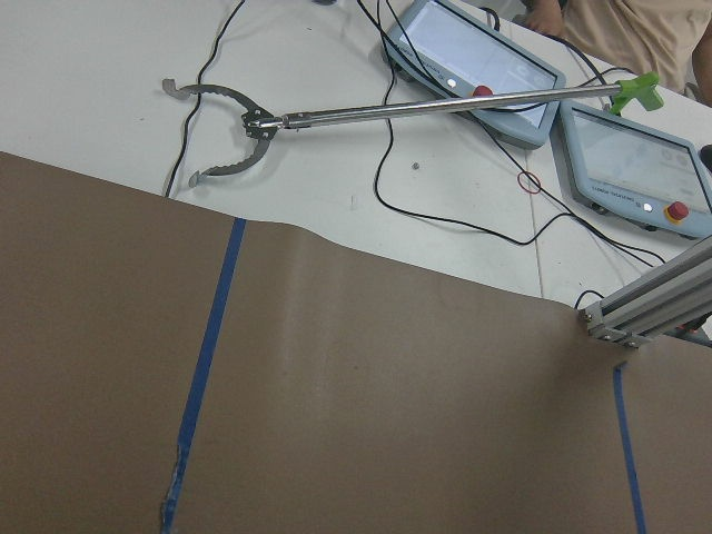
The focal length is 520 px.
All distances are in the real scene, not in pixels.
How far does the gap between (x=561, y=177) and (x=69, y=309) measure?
28.36 inches

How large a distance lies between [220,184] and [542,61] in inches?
24.93

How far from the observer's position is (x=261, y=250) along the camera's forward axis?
1.483 feet

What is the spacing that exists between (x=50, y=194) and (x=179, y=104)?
0.267 meters

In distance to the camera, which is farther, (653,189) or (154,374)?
(653,189)

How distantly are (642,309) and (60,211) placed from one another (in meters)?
0.511

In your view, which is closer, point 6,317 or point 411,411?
point 6,317

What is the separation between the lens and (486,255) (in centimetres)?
69.2

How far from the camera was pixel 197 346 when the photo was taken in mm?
394

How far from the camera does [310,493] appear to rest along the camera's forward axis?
372 millimetres

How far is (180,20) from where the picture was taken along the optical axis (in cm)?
70.1

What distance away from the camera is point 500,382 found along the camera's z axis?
1.556ft

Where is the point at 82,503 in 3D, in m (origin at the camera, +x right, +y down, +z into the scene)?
(-0.171, 0.146, 0.322)

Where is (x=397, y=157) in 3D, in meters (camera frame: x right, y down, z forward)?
(0.057, -0.157, 0.722)

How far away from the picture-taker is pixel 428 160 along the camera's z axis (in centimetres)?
74.0

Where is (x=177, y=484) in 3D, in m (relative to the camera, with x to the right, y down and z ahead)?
(-0.120, 0.143, 0.345)

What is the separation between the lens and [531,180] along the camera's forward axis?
2.610 feet

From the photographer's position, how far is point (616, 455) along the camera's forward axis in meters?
0.480

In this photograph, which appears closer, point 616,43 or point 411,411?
point 411,411

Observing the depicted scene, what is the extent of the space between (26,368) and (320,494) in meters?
0.220

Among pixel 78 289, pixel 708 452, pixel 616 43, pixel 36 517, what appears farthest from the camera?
pixel 616 43

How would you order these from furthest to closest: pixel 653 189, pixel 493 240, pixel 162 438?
pixel 653 189
pixel 493 240
pixel 162 438

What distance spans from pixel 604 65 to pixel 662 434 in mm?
828
